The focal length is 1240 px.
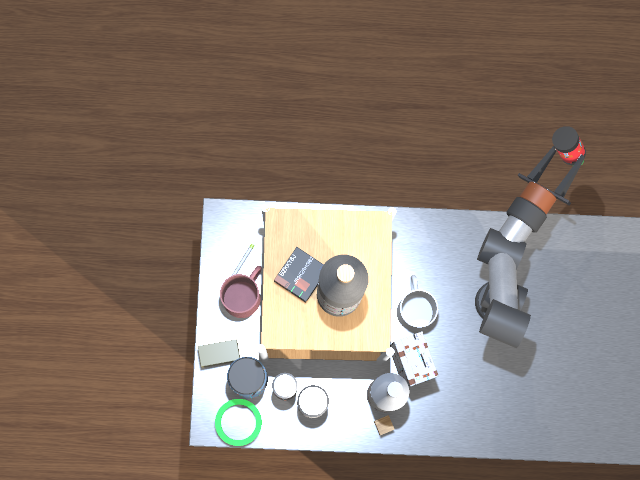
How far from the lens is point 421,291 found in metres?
2.645

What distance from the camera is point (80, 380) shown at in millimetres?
3460

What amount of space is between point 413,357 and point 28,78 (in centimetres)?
163.8

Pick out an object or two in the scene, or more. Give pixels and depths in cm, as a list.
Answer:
- can (312, 401): 256.2 cm

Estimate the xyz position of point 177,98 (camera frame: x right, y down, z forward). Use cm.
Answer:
(-41.3, -41.0, 359.6)

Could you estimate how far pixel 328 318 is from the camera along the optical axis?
2421mm

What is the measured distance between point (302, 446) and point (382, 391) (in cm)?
29.8

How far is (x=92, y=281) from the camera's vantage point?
350.5 cm

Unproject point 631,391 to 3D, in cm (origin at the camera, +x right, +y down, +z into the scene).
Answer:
(67.9, 33.0, 270.1)

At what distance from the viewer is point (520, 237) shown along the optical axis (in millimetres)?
2504

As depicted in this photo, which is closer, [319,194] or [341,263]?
[341,263]

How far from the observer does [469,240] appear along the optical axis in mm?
2747

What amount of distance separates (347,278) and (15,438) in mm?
1656

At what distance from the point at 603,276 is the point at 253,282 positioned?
776mm

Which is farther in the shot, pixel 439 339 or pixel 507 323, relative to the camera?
pixel 439 339

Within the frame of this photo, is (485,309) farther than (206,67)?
No

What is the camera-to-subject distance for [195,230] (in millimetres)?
3535

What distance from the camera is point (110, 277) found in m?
3.508
